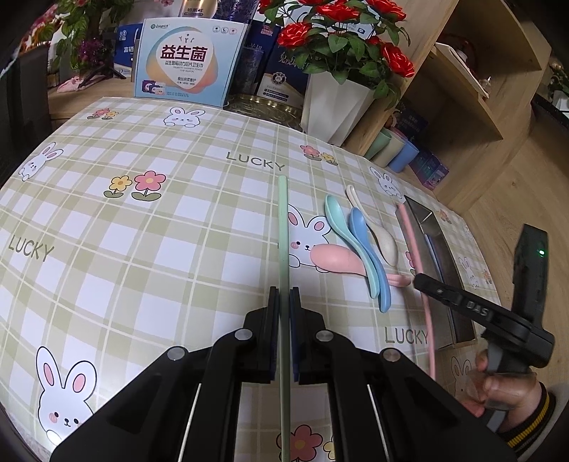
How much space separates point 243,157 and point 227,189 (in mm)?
82

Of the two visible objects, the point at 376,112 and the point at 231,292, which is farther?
the point at 376,112

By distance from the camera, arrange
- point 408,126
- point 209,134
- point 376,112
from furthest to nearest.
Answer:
point 408,126
point 376,112
point 209,134

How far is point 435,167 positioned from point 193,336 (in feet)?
2.714

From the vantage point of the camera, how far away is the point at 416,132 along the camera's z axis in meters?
0.679

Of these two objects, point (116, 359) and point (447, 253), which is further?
point (447, 253)

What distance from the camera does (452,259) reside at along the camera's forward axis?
30.4 cm

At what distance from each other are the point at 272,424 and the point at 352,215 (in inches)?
10.44

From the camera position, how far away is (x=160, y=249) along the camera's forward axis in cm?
18.5

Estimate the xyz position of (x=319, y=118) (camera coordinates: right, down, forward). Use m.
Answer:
(0.086, -0.273, 0.451)

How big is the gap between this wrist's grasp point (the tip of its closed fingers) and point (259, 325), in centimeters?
4.4

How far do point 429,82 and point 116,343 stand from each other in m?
1.068

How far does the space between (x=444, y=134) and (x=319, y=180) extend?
2.332ft

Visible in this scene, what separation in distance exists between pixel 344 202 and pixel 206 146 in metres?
0.235

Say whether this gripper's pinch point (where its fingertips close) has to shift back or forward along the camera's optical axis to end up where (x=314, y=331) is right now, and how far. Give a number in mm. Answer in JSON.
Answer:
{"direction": "back", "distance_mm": 46}

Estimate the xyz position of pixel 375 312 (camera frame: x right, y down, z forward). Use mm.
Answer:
(107, 89, 228)

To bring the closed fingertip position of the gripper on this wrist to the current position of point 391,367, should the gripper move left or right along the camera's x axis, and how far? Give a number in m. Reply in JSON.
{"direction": "right", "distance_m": 0.037}

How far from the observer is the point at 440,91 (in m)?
0.560

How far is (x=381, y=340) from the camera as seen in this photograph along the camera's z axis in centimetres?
20.6

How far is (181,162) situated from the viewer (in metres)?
0.265

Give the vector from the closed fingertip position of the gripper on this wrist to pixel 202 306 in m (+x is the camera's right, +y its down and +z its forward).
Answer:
(-0.068, 0.024, 0.039)

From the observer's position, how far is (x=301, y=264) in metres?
0.233

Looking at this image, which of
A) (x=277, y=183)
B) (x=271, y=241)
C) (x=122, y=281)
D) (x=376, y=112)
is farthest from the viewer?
(x=376, y=112)

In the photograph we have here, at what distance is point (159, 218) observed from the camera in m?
0.204

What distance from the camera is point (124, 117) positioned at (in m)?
0.290

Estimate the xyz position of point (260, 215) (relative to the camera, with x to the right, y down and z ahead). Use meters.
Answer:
(-0.026, -0.025, 0.256)

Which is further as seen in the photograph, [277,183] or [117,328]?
[277,183]
